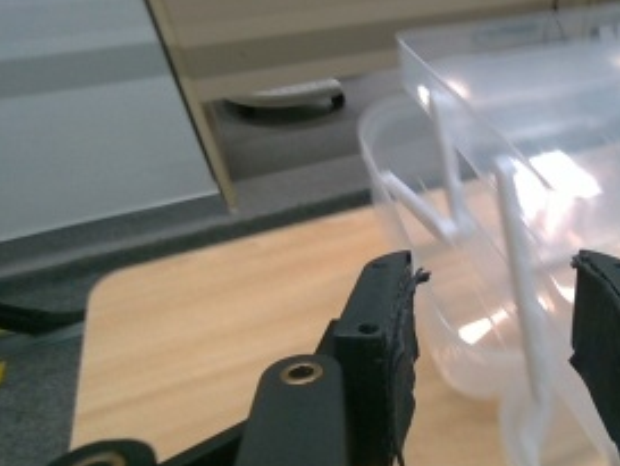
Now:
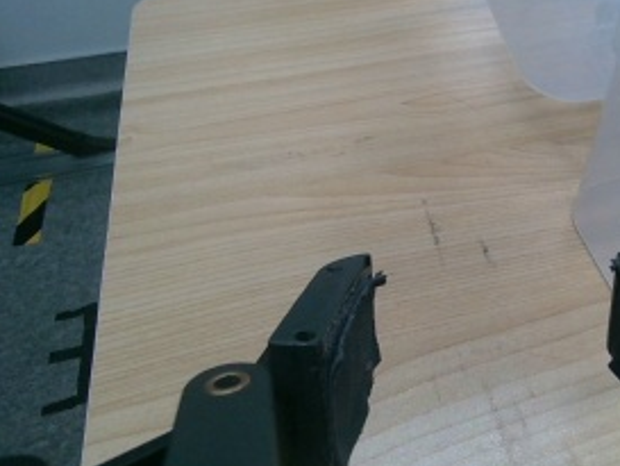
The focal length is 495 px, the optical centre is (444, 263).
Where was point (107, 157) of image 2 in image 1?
[66, 334]
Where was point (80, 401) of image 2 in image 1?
out of view
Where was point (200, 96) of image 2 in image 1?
[150, 402]
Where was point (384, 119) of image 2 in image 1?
hidden
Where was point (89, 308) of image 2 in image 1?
out of view
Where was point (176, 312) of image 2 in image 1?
out of view
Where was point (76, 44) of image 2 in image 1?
[38, 220]
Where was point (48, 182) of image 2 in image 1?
[1, 366]
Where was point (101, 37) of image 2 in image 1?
[63, 211]
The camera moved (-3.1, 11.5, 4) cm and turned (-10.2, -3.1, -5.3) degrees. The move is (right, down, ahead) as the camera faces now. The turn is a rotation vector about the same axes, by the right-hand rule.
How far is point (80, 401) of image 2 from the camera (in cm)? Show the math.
Match in image 1: out of view, so can't triangulate
Depth ≈ 78.0 cm
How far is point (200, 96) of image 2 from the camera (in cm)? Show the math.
Match in image 1: (150, 402)
Lens distortion: small
Corrected for the turn = (150, 402) rotated by (10.2, 3.1, 5.3) degrees = (186, 283)
Parallax in y = 283 − 96 = 187 px
Pixels from centre = 283 − 263 = 20 px
Depth = (focal length × move down − pixels from centre × move ahead) / parallax = (495 × 11.5 − 20 × 4) / 187 = (5692.5 − 80) / 187 = 5612.5 / 187 = 30.0 cm
